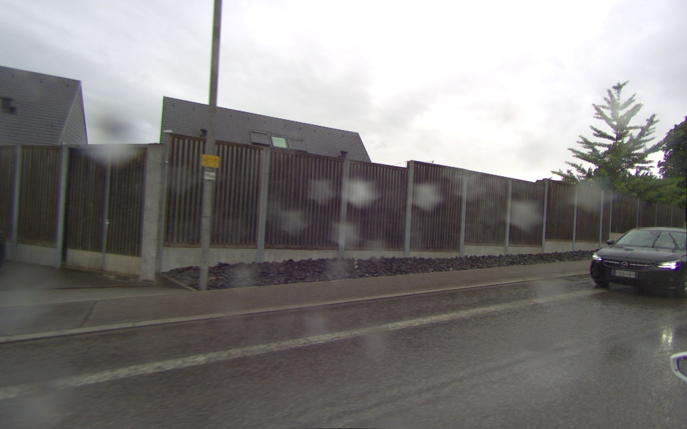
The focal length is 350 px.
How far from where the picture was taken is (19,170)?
30.2 feet

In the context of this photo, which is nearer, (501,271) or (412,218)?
(501,271)

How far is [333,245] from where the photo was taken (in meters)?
9.93

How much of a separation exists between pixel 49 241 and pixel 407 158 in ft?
32.7

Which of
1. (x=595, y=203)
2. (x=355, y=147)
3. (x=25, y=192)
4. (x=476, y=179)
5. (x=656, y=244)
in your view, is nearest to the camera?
(x=656, y=244)

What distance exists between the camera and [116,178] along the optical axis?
844cm

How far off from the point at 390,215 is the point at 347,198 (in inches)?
63.5

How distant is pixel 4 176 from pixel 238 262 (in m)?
6.86

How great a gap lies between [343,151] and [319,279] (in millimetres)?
22105

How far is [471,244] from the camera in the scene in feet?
40.8

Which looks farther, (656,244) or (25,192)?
(25,192)

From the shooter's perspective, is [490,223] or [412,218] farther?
[490,223]

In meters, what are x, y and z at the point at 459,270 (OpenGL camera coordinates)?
(3.05, -1.38, -9.50)

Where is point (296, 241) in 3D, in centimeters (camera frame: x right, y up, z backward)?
(-133, -64, -942)

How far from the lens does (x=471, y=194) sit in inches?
487

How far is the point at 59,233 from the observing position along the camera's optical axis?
8.72 meters

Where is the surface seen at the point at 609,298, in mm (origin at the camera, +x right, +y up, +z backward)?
(5880, -1747, -7876)

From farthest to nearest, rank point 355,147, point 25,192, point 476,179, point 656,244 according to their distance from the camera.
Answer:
1. point 355,147
2. point 476,179
3. point 25,192
4. point 656,244

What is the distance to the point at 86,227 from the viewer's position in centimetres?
860

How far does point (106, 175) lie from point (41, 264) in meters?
2.96

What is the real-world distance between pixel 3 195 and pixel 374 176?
33.0ft

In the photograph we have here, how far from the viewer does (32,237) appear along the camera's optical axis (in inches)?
357

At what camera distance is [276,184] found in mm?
9092
